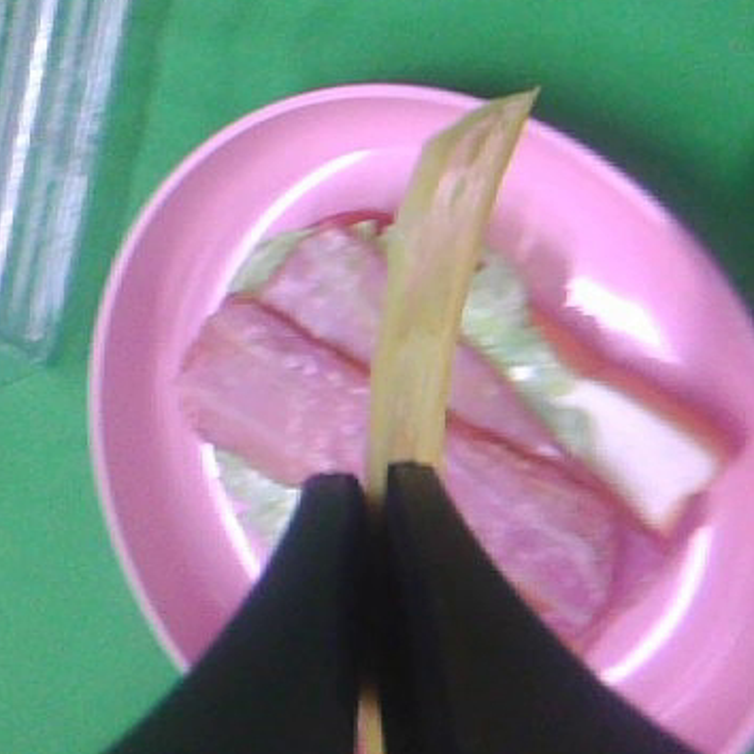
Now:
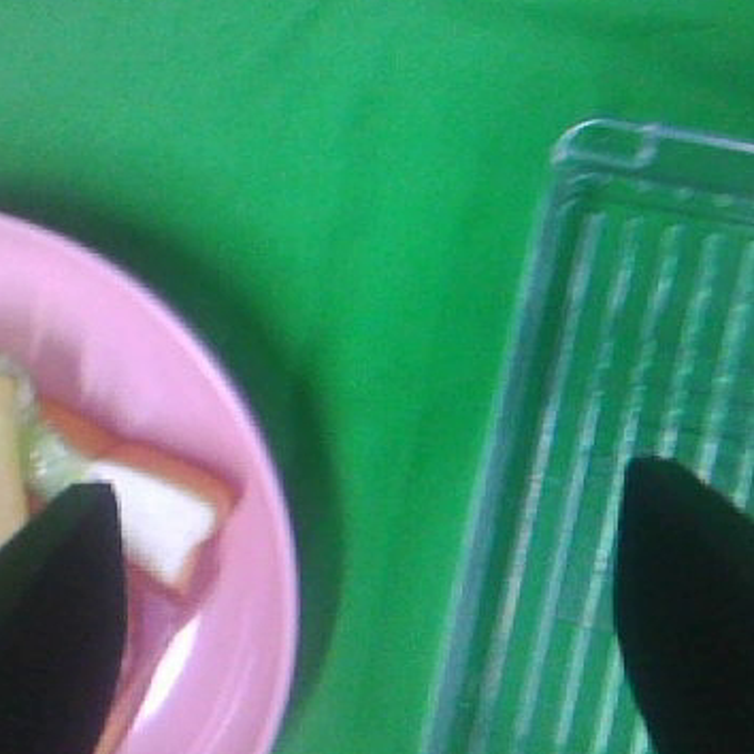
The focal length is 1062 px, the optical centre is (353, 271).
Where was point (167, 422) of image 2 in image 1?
[657, 355]
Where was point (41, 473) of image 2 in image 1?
[528, 377]
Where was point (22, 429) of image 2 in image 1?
[512, 329]
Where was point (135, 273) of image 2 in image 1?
[647, 188]
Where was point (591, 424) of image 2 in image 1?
out of view
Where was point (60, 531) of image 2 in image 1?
on the gripper
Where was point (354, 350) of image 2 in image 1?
out of view
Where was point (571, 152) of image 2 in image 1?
out of view
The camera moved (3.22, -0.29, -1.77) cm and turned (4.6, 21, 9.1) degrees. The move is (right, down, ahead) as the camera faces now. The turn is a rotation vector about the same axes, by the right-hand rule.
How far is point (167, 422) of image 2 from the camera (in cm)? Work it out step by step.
Match in image 1: (657, 355)
Lens distortion: small
With the camera's turn undone = (657, 355) rotated by (-4.6, -21, -9.1) degrees = (278, 420)
Shift in x = 278 - 167 = 111 px
Pixels from centre = 278 - 353 = -75 px
Depth = (focal length * move right - pixels from centre * move ahead) / shift = (1062 * 3.22 - (-75) * (-1.77)) / 111 = (3419.64 - 132.75) / 111 = 3286.89 / 111 = 29.6 cm
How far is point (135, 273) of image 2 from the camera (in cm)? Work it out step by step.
Match in image 1: (647, 188)
Lens distortion: small
With the camera's turn undone = (647, 188) rotated by (-4.6, -21, -9.1) degrees = (242, 262)
Shift in x = 242 - 135 = 107 px
Pixels from centre = 242 - 353 = -111 px
Depth = (focal length * move right - pixels from centre * move ahead) / shift = (1062 * 3.22 - (-111) * (-1.77)) / 107 = (3419.64 - 196.47) / 107 = 3223.17 / 107 = 30.1 cm
